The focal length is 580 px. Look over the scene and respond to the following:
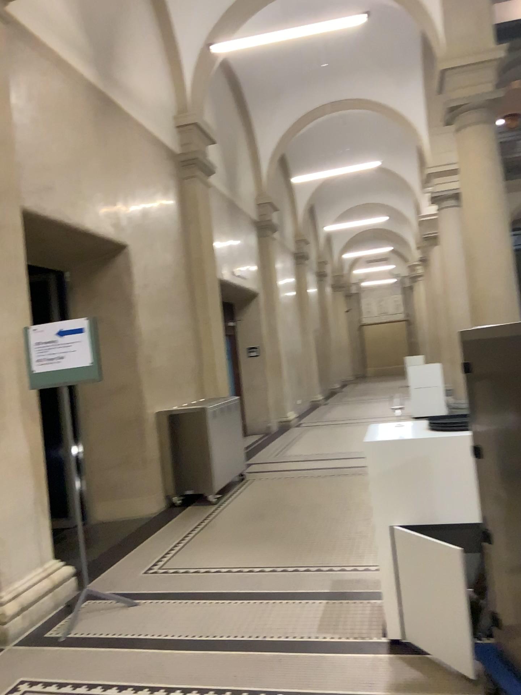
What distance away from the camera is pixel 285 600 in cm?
342

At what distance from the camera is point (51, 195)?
4496mm

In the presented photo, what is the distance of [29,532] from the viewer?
369cm

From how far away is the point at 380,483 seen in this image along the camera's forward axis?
280cm

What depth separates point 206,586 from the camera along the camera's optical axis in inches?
147

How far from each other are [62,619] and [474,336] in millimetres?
2871

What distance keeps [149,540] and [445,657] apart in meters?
2.87

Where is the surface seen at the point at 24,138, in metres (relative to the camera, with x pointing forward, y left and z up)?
(4.34, 1.78, 1.55)

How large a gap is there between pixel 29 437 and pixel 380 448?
7.45 feet

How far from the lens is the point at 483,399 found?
7.00 feet

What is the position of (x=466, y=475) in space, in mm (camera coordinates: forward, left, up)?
(2701, -958, -605)

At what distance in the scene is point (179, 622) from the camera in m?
3.28

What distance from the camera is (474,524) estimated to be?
8.74ft

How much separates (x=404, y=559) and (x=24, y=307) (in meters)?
2.82

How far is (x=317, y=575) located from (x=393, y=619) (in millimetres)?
955

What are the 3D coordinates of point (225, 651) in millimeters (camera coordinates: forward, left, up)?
(2900, 182, -1533)

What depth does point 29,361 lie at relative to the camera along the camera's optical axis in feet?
12.3
